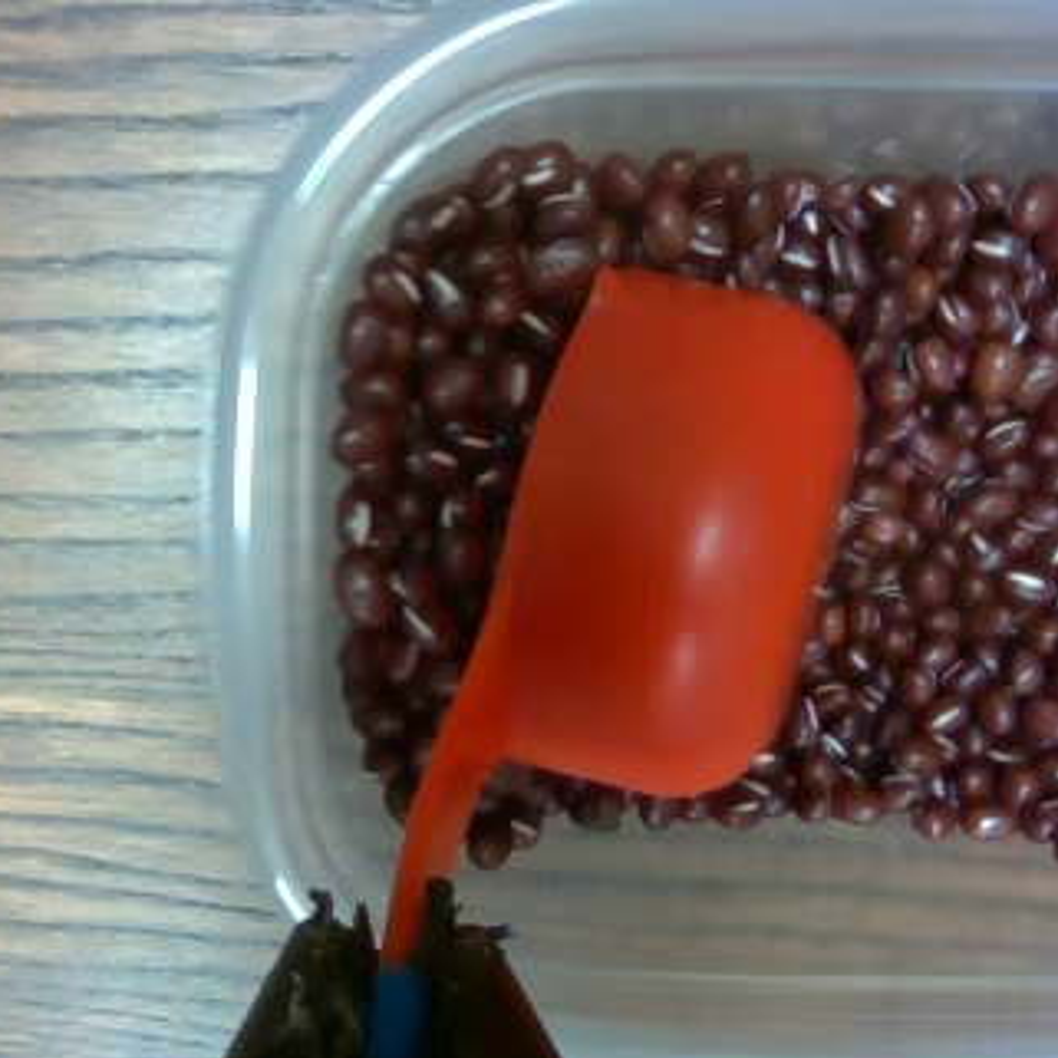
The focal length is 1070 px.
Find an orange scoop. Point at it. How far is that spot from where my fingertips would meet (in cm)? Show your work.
Where the fingertips would meet: pixel (420, 980), depth ≈ 9.5 cm
Orange scoop: pixel (683, 482), depth ≈ 11.7 cm
Forward = object depth − fingertip depth = 11.7 − 9.5 = 2.2 cm
Right of the fingertips ≈ 2.9 cm
Down from the fingertips ≈ -4.6 cm
Straight-line distance = √(forward² + right² + down²) = √(2.2² + 2.9² + (-4.6)²) = 5.9 cm
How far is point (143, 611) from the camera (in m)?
0.182
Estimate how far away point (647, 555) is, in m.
0.117
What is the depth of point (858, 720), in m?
0.155
